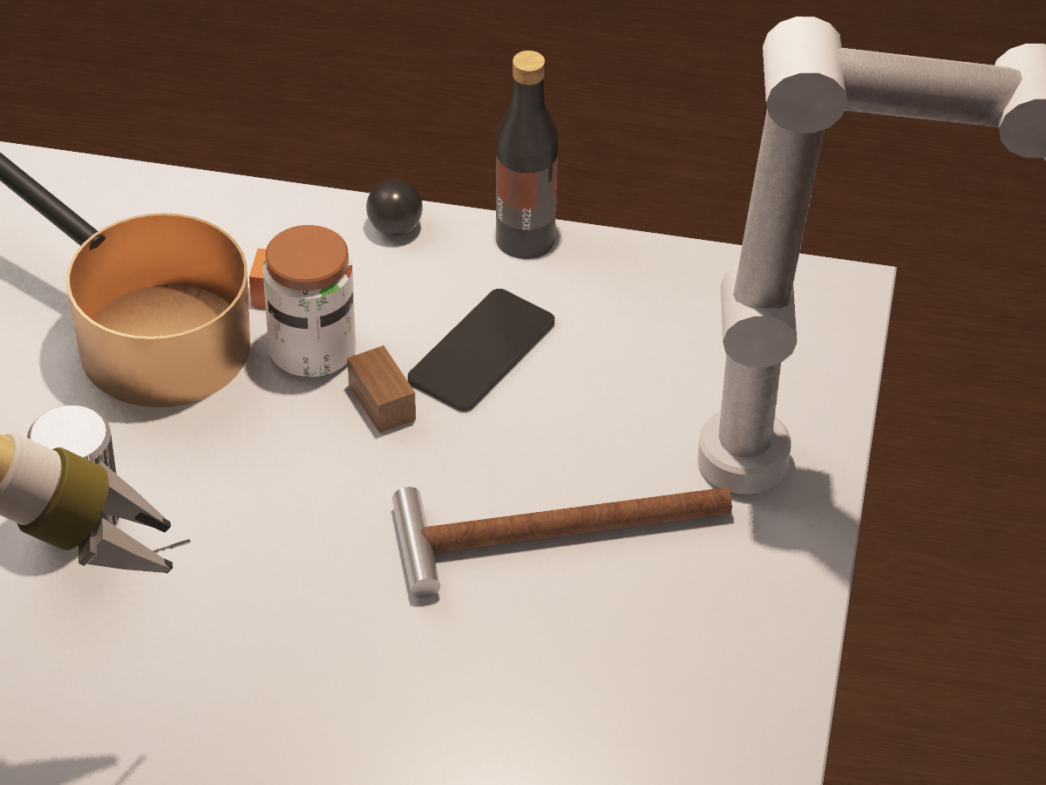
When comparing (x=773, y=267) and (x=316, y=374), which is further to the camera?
(x=316, y=374)

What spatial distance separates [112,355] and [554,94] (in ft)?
6.227

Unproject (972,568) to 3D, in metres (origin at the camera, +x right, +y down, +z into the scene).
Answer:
(0.601, 0.235, 3.776)

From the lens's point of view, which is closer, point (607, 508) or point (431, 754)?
point (431, 754)

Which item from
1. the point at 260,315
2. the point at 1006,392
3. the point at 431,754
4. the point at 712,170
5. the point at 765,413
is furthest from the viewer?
the point at 712,170

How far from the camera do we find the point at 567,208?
4.250 meters

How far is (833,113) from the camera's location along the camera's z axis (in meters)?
2.277

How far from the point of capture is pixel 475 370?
2.702 meters

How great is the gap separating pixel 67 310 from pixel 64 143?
1625 mm

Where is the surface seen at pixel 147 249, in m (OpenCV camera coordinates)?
(-0.365, -0.139, 2.745)

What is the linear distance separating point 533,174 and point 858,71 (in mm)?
532

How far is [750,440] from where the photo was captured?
8.455 ft

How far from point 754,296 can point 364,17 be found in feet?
7.286

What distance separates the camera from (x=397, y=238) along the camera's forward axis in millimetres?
2838

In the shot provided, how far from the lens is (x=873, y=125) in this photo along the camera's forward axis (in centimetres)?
439.1

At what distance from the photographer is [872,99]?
2.287m

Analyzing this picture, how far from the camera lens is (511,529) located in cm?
254.6
